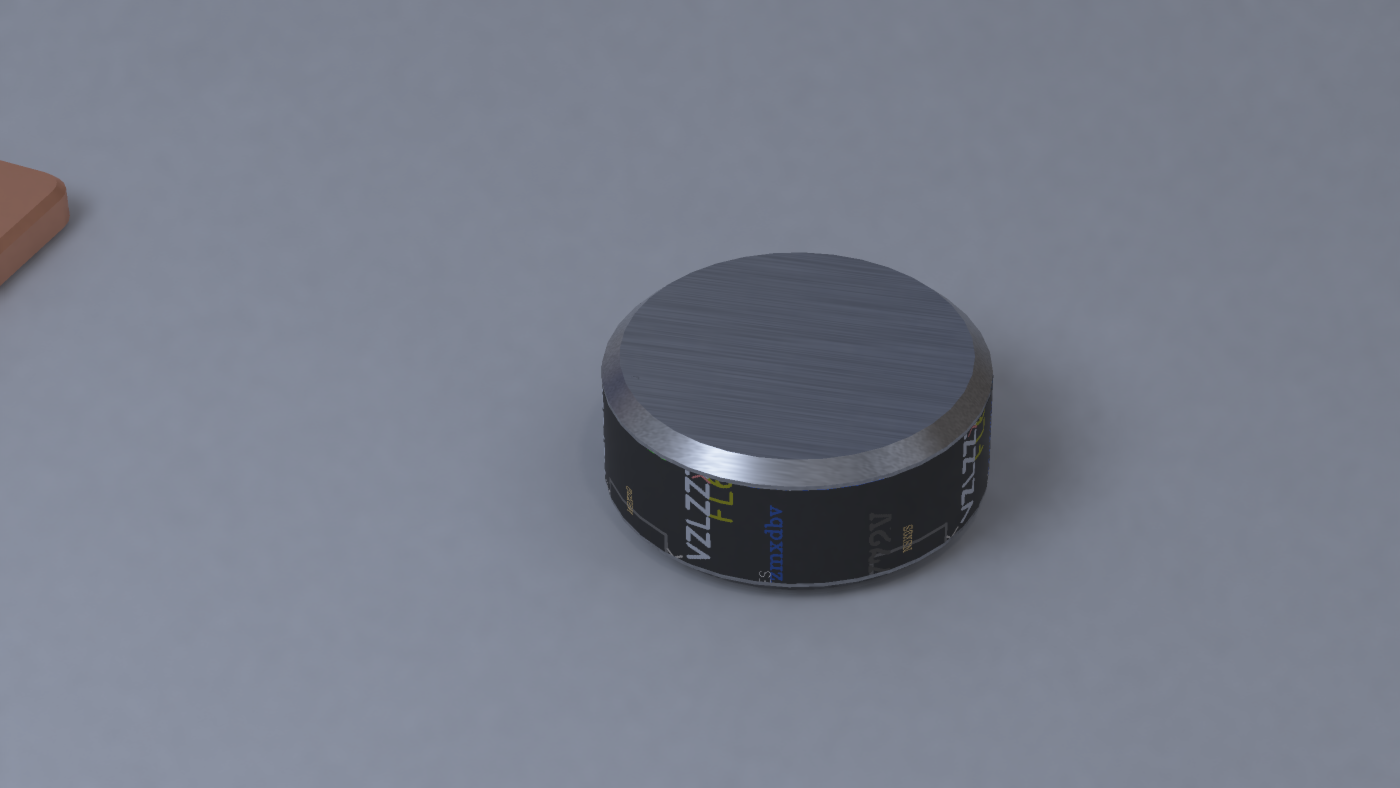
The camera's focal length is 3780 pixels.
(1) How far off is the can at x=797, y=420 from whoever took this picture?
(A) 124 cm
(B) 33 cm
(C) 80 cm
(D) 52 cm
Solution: (C) 80 cm
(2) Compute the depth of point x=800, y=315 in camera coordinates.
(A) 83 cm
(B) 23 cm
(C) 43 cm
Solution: (A) 83 cm
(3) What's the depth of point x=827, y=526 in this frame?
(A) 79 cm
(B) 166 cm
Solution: (A) 79 cm
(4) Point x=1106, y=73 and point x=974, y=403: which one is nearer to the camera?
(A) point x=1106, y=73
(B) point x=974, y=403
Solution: (B) point x=974, y=403
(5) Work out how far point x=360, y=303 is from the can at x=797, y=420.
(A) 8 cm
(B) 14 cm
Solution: (B) 14 cm
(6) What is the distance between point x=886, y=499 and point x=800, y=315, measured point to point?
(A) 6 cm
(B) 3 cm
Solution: (A) 6 cm
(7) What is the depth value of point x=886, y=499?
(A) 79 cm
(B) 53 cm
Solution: (A) 79 cm
